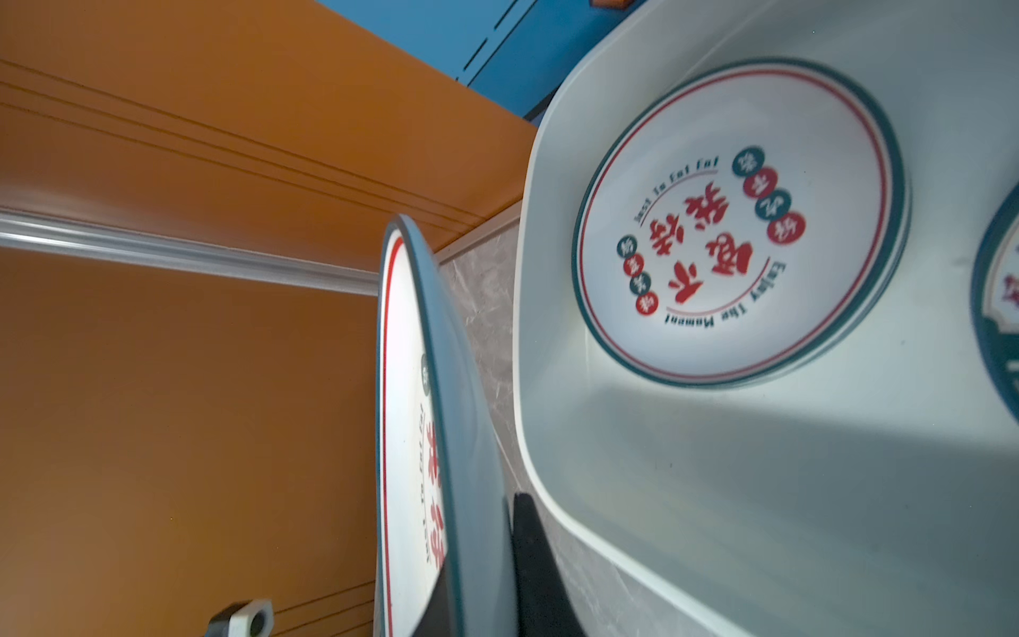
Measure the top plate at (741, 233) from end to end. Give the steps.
True size ≈ 18.7 cm
Edge pixels: (687, 83), (789, 365)
Size in pixels = √((789 − 687)² + (365 − 83)²) = 300 px
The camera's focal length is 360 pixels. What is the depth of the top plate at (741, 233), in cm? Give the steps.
Distance = focal length × true size ÷ size in pixels = 360 × 18.7 ÷ 300 = 22.4 cm
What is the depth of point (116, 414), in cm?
59.7
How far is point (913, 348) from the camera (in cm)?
18.2
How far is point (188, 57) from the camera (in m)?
0.289
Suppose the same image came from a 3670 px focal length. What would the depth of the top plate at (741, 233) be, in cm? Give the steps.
Distance = focal length × true size ÷ size in pixels = 3670 × 18.7 ÷ 300 = 228.8 cm
